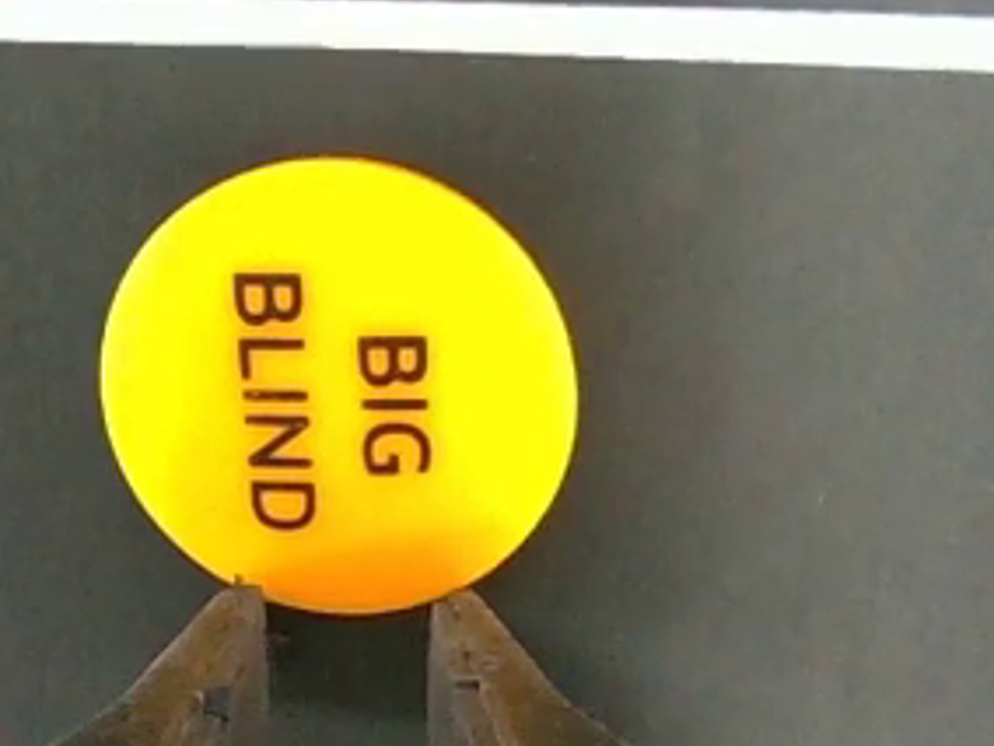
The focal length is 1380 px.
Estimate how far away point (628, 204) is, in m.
0.134
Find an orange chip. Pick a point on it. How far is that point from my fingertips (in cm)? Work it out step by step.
Where the fingertips would meet: pixel (345, 624), depth ≈ 14.9 cm
Orange chip: pixel (341, 383), depth ≈ 14.0 cm
Forward = object depth - fingertip depth = 14.0 - 14.9 = -0.9 cm
Right of the fingertips ≈ 0.0 cm
Down from the fingertips ≈ -2.6 cm
Straight-line distance = sqrt(forward^2 + right^2 + down^2) = sqrt((-0.9)^2 + 0.0^2 + (-2.6)^2) = 2.8 cm
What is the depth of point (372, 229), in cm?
13.4
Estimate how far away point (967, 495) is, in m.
0.140
